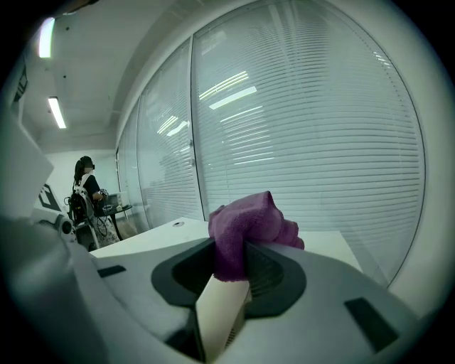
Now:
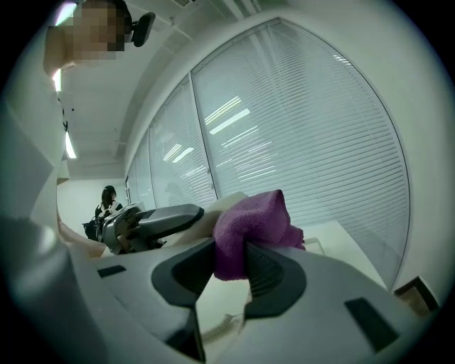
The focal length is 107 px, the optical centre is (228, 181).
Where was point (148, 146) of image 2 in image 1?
[138, 114]
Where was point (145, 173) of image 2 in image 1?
[132, 143]
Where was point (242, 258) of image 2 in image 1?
on the gripper
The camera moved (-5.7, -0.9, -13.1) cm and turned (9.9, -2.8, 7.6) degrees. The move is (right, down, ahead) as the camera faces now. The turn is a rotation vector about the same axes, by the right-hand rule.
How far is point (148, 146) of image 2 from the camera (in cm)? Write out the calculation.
In image 1: (138, 114)
Lens distortion: too large to triangulate
Depth ≈ 139.7 cm
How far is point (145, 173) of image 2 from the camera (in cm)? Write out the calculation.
In image 1: (132, 143)
Lens distortion: too large to triangulate
Depth ≈ 148.7 cm
